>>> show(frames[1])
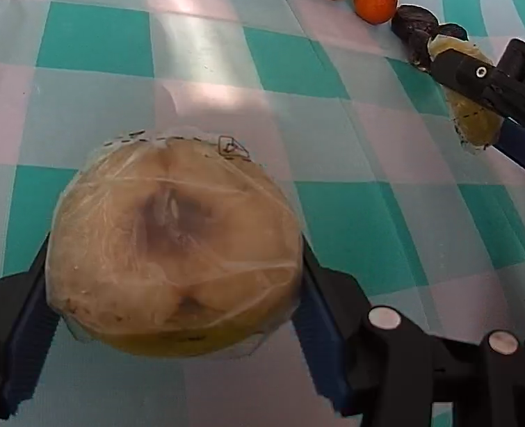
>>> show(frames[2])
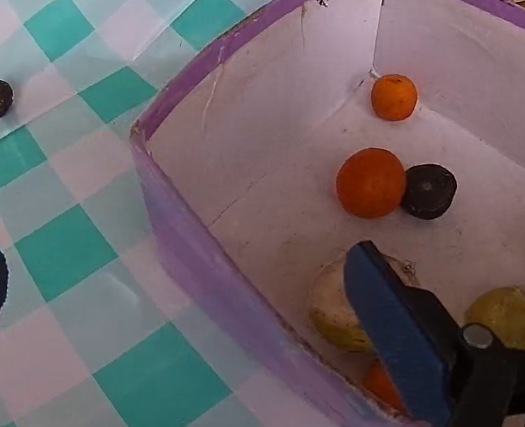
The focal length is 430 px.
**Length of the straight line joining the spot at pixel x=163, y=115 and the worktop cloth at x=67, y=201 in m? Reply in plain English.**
The distance is about 0.146m.

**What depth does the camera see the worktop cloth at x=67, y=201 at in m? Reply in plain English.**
Somewhere near 0.286m.

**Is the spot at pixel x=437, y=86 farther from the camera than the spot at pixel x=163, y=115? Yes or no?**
yes

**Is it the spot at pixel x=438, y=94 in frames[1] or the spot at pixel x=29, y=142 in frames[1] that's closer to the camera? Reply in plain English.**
It looks like the spot at pixel x=29, y=142 in frames[1] is nearer.

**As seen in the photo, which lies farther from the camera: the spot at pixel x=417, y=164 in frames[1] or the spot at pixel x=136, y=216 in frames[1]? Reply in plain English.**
It's the spot at pixel x=417, y=164 in frames[1].

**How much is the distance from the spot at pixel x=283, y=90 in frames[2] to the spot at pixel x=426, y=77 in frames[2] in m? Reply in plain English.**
Just about 0.133m.

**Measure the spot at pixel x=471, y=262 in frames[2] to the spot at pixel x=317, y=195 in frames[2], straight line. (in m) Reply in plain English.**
Somewhere around 0.117m.

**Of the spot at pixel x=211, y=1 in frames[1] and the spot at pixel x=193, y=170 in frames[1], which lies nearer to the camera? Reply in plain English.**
Should be the spot at pixel x=193, y=170 in frames[1].

